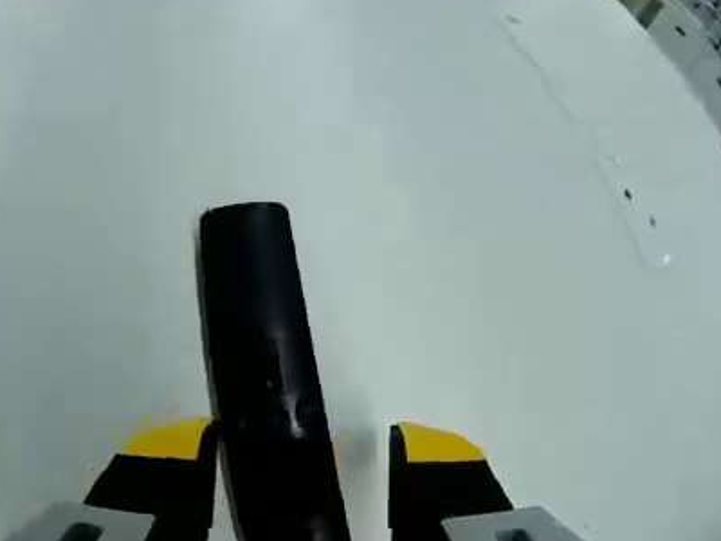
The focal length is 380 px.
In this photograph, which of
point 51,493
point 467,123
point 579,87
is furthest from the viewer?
point 579,87

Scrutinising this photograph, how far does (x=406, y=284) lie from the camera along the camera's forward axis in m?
0.169

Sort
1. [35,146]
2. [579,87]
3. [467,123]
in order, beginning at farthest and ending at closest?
[579,87] → [467,123] → [35,146]

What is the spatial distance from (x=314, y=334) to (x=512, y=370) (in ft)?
0.315

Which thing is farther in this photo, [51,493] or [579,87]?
[579,87]

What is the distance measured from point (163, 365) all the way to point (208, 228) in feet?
0.193

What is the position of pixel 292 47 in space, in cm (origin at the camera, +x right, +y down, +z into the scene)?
(-3.8, -13.9, 20.6)

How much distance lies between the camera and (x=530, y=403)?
16.4cm

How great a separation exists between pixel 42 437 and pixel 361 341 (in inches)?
5.64

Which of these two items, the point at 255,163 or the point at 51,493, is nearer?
the point at 51,493

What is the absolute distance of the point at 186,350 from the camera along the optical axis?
0.444 ft

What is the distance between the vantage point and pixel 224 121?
6.88 inches

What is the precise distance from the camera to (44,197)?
0.136 meters

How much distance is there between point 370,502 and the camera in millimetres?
133

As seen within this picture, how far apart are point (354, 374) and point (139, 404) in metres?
0.086

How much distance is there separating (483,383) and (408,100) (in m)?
0.162

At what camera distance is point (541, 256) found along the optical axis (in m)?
0.195

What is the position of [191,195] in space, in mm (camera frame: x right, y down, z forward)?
(-76, -33, 157)

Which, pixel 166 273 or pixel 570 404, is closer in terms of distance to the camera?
pixel 166 273

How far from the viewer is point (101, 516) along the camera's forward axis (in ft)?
0.166

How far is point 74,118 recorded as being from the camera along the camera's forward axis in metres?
0.154

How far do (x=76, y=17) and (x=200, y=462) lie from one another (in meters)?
0.314

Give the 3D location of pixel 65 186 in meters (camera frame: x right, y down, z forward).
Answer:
(-0.143, -0.039, 0.141)
